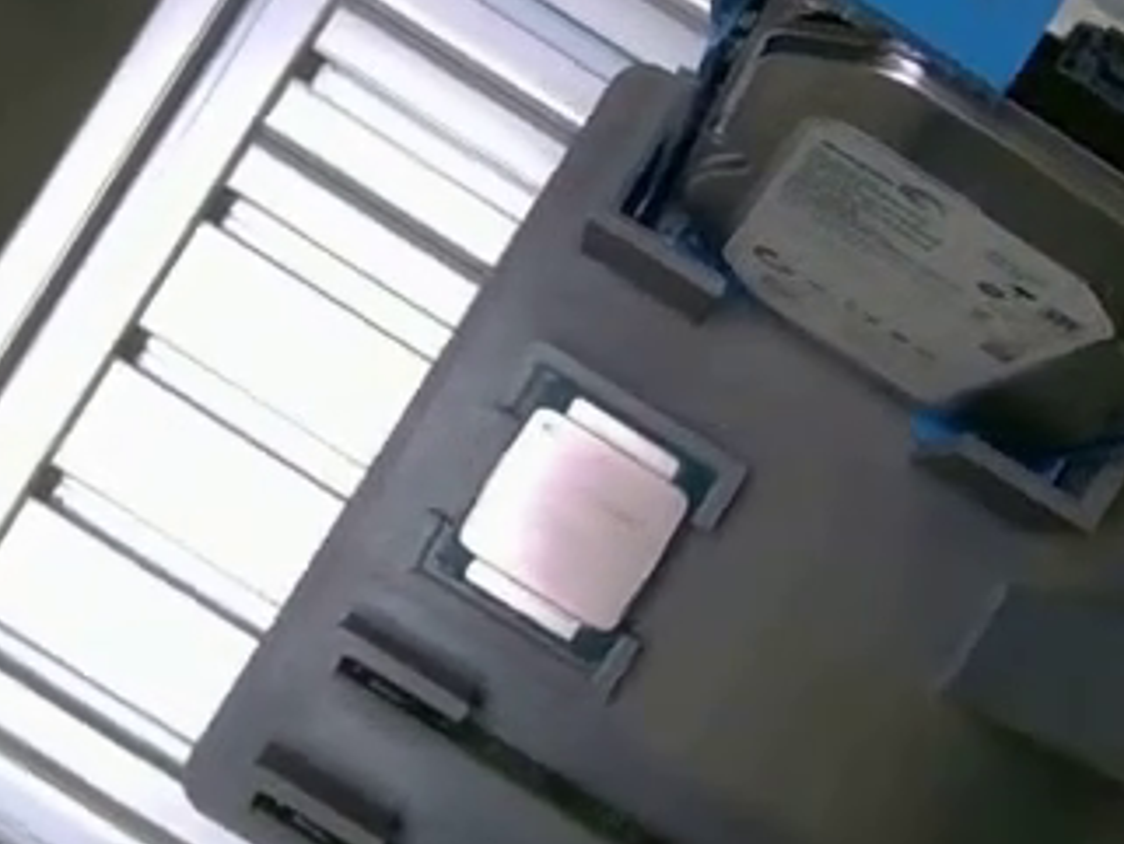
The breadth of the square silver processor at (569, 534) is about 4 cm.
The square silver processor at (569, 534) is at a depth of 31 cm.
